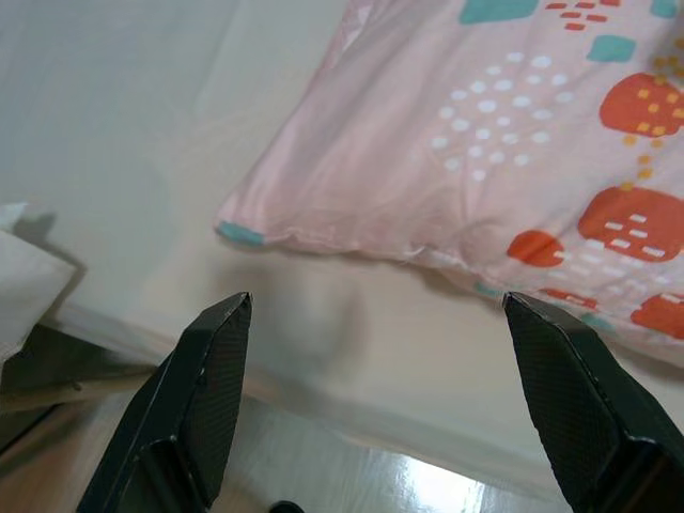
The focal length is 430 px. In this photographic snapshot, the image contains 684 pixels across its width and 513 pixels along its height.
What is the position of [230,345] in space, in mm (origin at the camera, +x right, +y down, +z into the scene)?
(-24, 20, 93)

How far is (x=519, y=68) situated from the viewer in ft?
0.669

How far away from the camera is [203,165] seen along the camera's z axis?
1.130ft

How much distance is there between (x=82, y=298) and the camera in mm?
310

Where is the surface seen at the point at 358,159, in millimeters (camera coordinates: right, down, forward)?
(8, -44, 209)

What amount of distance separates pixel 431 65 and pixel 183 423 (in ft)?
0.658

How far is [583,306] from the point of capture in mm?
190

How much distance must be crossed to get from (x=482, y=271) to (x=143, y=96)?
0.346 metres

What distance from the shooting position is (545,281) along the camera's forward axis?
7.50 inches

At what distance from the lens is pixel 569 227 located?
0.621ft

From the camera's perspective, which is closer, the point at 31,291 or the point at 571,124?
the point at 571,124

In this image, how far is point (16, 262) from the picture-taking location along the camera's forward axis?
0.305 m

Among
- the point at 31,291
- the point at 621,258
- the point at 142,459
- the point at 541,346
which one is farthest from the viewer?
the point at 31,291

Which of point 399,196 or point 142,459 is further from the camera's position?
point 399,196

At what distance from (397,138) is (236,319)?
0.451 feet

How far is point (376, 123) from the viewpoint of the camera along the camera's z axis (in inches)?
8.32

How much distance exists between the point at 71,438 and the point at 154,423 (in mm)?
958
